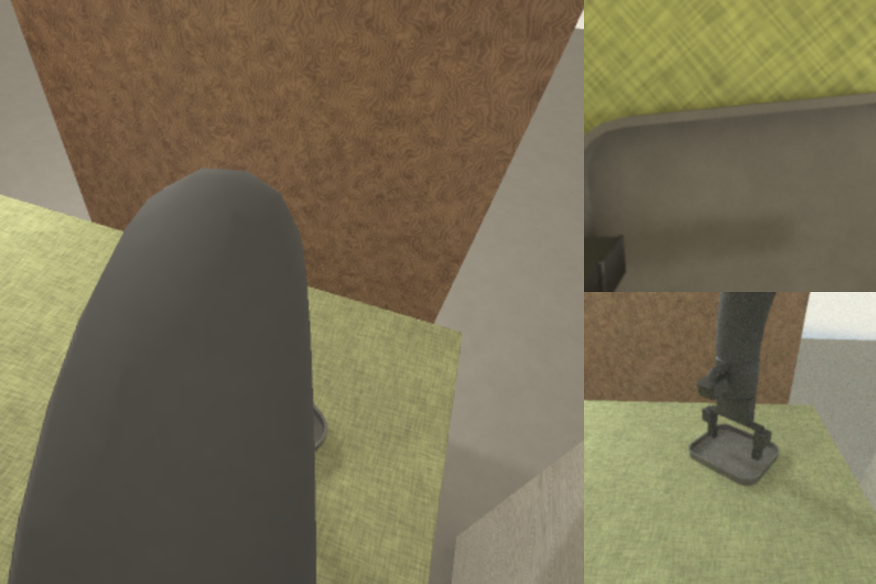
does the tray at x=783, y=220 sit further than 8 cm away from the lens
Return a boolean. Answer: true
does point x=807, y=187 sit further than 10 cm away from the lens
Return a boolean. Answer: true
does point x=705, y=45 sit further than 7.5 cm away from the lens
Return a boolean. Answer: true
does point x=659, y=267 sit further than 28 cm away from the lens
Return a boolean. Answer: false
